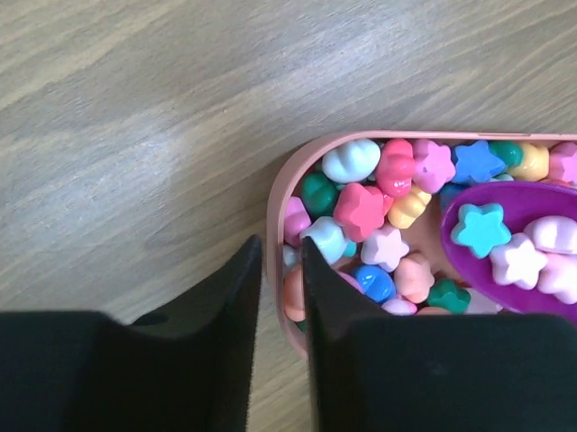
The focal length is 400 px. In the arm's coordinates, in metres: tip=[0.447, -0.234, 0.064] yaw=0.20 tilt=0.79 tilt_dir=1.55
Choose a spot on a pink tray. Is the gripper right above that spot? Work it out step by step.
Pink tray: pixel (422, 235)
Where the gripper would land: (278, 242)
Offset right in the picture ≈ 0.083 m
Offset up in the picture ≈ -0.010 m
Picture right, in the arm's axes = (cos(yaw), sin(yaw)) = (cos(0.20), sin(0.20)) = (0.980, 0.199)
Picture up, in the arm's axes = (-sin(yaw), cos(yaw)) = (-0.199, 0.980)
Move = offset right * picture right + offset up * picture up = 0.083 * (0.980, 0.199) + (-0.010) * (-0.199, 0.980) = (0.083, 0.007) m
Goal = tip + move = (0.447, -0.234) + (0.083, 0.007) = (0.530, -0.227) m
Distance to move = sqrt(0.083^2 + 0.007^2) = 0.083 m
Lined up (within 0.02 m)? 0.083 >= 0.02, so no
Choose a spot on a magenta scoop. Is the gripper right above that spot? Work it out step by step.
Magenta scoop: pixel (526, 200)
Where the gripper would land: (278, 242)
Offset right in the picture ≈ 0.108 m
Offset up in the picture ≈ 0.013 m
Picture right, in the arm's axes = (cos(yaw), sin(yaw)) = (cos(0.20), sin(0.20)) = (0.980, 0.199)
Picture up, in the arm's axes = (-sin(yaw), cos(yaw)) = (-0.199, 0.980)
Move = offset right * picture right + offset up * picture up = 0.108 * (0.980, 0.199) + 0.013 * (-0.199, 0.980) = (0.103, 0.034) m
Goal = tip + move = (0.447, -0.234) + (0.103, 0.034) = (0.550, -0.200) m
Distance to move = sqrt(0.103^2 + 0.034^2) = 0.108 m
Lined up (within 0.02 m)? 0.108 >= 0.02, so no
